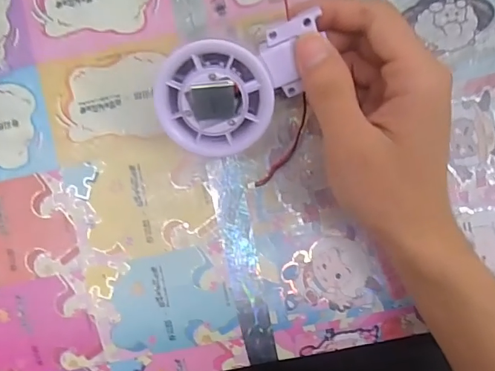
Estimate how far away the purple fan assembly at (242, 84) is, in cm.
22.0
